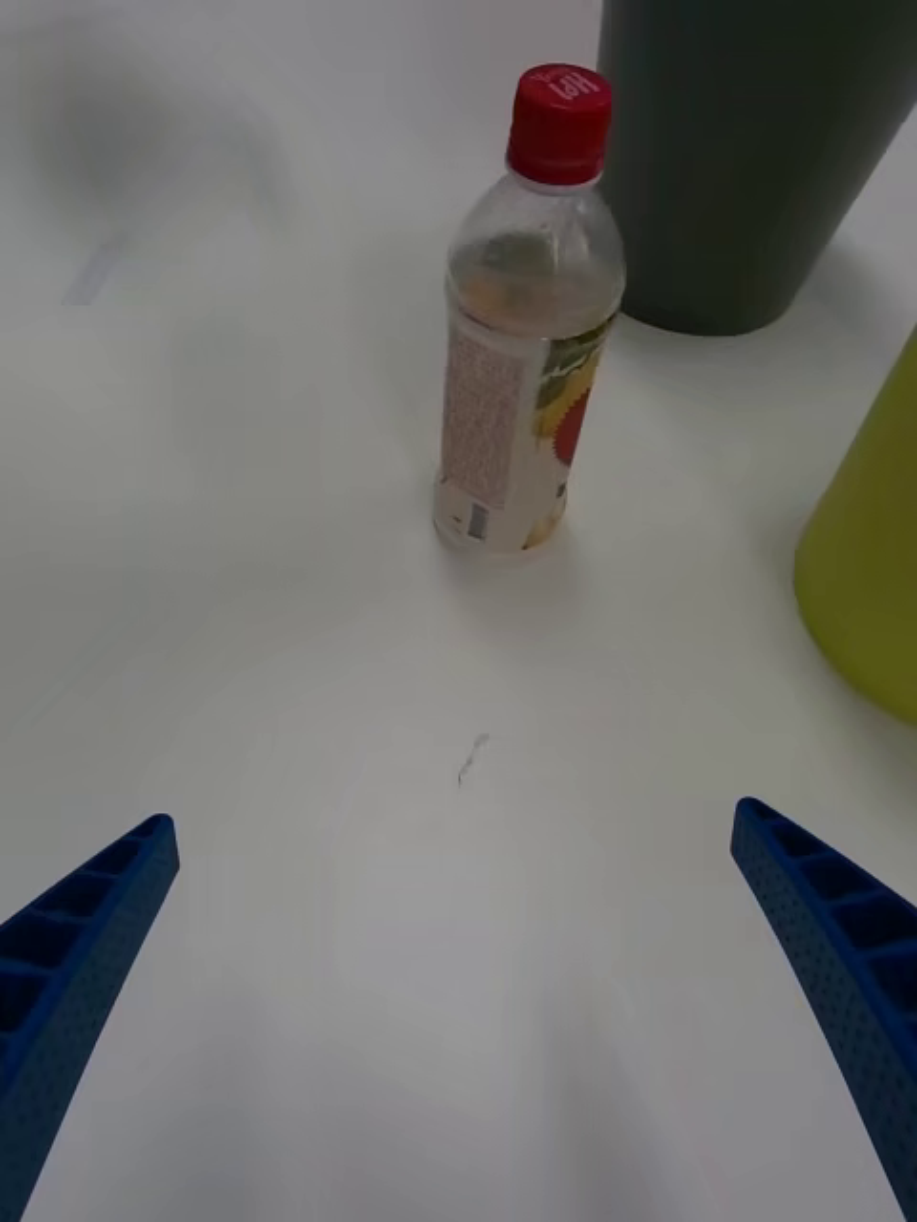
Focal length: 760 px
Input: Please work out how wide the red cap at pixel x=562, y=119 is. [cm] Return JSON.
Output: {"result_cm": 2.9}
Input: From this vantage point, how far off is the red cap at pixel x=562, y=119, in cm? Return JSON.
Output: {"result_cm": 22.0}
